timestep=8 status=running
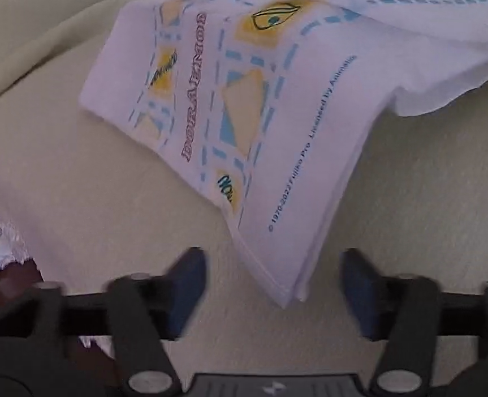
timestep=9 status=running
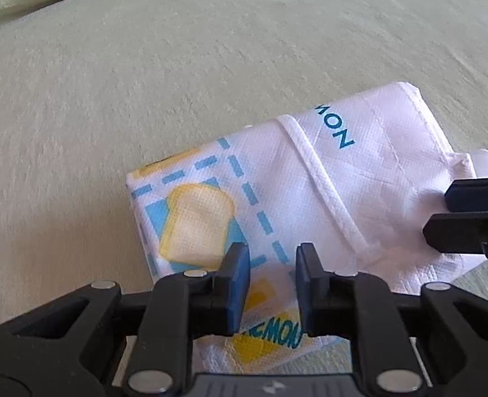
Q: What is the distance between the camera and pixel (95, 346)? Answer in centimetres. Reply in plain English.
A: Pixel (95, 346) lies at roughly 7.7 cm from the camera.
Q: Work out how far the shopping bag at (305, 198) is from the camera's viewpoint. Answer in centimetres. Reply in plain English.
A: Looking through the camera, the shopping bag at (305, 198) is about 16.7 cm away.
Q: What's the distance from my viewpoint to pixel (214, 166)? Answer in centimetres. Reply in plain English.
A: In this image, the depth of pixel (214, 166) is roughly 17.6 cm.
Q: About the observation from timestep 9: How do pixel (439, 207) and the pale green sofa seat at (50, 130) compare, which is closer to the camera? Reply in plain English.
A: From the camera's viewpoint, the closer of pixel (439, 207) and the pale green sofa seat at (50, 130) is pixel (439, 207).
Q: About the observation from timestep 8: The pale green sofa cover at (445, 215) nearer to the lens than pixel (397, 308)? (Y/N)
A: N
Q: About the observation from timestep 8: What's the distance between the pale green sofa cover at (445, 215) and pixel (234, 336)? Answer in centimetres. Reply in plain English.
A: Pixel (234, 336) lies at a distance from the pale green sofa cover at (445, 215) of about 10.4 cm.
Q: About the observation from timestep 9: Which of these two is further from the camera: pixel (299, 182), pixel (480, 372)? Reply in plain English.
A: Comparing pixel (480, 372) and pixel (299, 182), the more distant object is pixel (299, 182).
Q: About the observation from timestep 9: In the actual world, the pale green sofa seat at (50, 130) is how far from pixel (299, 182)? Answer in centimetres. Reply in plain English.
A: From the pale green sofa seat at (50, 130) to pixel (299, 182) it is 20.8 cm.
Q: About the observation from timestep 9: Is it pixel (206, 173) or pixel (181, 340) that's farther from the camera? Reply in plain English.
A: Between pixel (206, 173) and pixel (181, 340), the greater distance from the camera belongs to pixel (206, 173).
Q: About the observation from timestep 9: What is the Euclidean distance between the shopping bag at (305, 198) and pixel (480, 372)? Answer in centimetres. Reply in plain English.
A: In the real scene, the shopping bag at (305, 198) and pixel (480, 372) are separated by 11.4 cm, point to point.
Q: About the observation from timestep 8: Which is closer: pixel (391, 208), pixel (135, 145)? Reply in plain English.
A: Of pixel (135, 145) and pixel (391, 208), the one nearer the lens is pixel (391, 208).
